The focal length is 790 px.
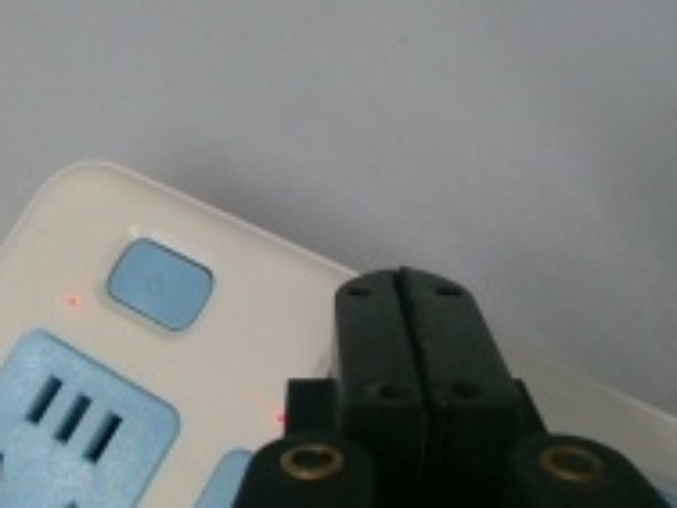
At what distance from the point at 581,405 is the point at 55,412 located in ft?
0.263

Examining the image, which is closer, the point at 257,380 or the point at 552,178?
the point at 257,380

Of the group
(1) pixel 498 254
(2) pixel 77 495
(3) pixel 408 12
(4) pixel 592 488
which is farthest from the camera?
(3) pixel 408 12

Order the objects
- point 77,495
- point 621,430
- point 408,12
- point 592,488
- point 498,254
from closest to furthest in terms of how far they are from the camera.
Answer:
1. point 592,488
2. point 621,430
3. point 77,495
4. point 498,254
5. point 408,12

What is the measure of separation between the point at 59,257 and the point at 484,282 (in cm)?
7.6

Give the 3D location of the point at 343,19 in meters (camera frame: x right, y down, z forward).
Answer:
(0.001, -0.051, 0.173)

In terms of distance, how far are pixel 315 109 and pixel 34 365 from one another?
7.8 cm

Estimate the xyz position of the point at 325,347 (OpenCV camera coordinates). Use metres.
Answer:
(-0.002, 0.014, 0.116)

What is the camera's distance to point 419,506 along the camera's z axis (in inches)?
2.86

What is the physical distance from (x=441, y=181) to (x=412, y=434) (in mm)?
89

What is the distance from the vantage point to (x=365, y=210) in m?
0.156

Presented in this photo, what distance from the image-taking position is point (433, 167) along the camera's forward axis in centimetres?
15.5

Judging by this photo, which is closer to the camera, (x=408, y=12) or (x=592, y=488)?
(x=592, y=488)

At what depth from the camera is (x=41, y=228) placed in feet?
0.448

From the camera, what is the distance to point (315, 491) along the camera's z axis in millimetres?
64

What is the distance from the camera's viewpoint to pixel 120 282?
12.9cm

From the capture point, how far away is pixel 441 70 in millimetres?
163

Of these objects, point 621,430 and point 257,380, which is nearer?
point 621,430

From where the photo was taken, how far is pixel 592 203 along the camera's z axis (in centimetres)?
14.5

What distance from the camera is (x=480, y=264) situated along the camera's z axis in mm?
147

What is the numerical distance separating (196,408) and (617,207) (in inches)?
3.28

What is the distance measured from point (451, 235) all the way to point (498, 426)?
81 millimetres

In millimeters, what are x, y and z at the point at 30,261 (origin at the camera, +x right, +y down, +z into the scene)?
(-54, 1, 134)
